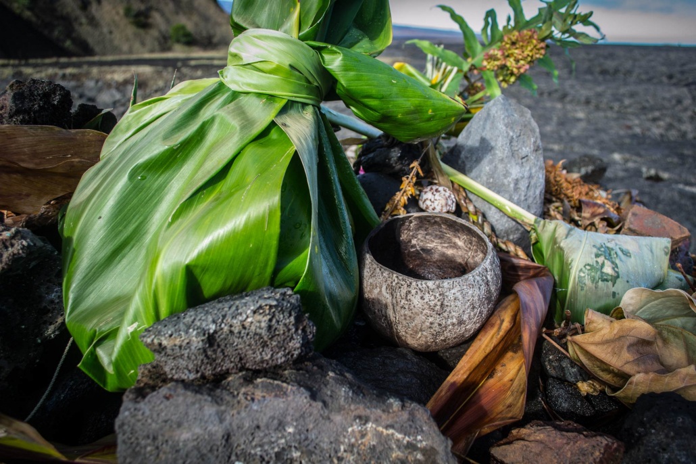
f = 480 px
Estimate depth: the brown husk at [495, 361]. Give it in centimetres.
39.8 centimetres.
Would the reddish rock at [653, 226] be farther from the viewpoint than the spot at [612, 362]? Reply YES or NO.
YES.
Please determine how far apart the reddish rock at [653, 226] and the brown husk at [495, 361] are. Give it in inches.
14.0 inches.
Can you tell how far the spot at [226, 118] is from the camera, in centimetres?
37.1 centimetres.
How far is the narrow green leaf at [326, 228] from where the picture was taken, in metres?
0.382 metres.
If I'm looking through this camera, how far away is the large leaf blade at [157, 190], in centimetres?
36.7 centimetres.
